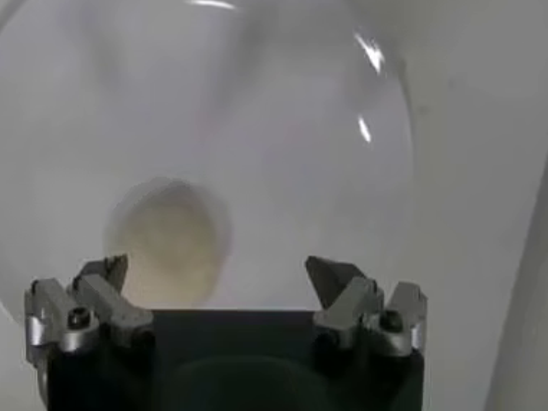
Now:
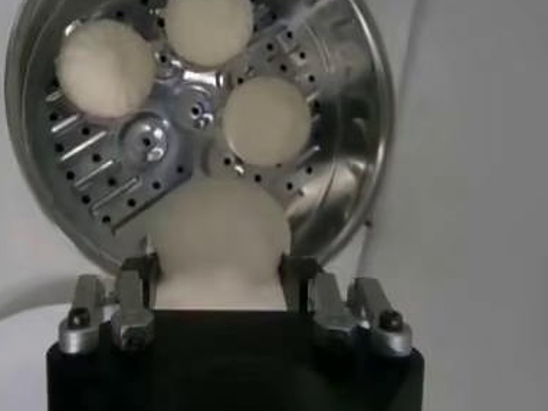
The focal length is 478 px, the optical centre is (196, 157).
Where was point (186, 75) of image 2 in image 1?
out of view
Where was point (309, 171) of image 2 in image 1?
out of view
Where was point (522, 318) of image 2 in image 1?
out of view
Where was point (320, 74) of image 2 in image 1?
out of view
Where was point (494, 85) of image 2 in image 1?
out of view
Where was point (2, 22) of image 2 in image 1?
out of view
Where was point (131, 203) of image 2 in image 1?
out of view
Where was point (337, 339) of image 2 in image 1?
on the gripper
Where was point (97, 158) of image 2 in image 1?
out of view
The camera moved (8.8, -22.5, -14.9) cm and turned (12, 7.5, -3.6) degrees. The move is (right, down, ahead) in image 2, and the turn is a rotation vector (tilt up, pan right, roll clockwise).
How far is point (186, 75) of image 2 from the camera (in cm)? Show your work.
Same point in image 1: out of view, so can't triangulate
Estimated depth ≈ 41.2 cm
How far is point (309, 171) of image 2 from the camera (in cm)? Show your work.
Same point in image 1: out of view, so can't triangulate
Estimated depth ≈ 43.9 cm
